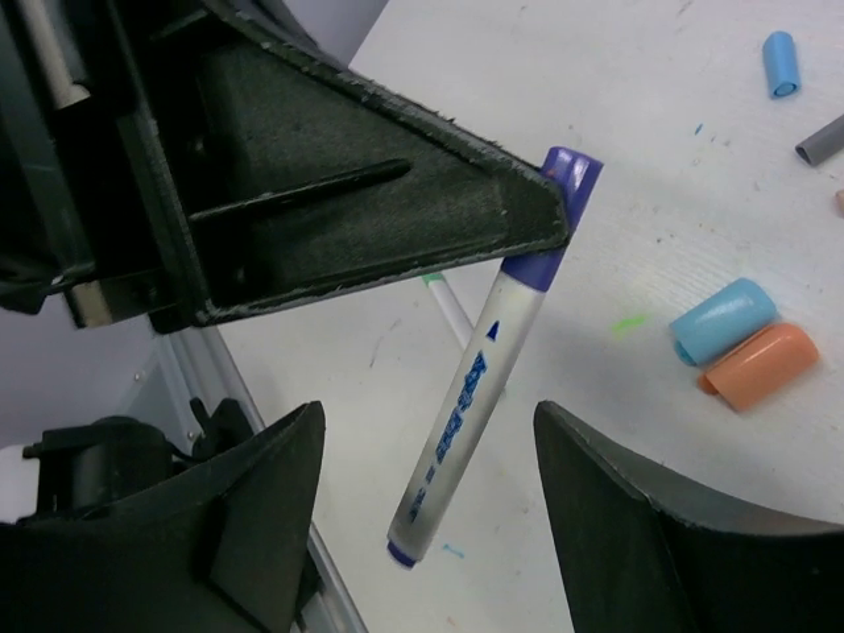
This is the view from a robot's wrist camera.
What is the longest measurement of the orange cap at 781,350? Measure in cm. 4.1
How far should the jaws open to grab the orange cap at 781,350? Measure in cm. 2.4
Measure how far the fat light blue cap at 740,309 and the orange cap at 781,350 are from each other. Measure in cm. 2.4
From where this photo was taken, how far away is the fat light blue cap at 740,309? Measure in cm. 22.4
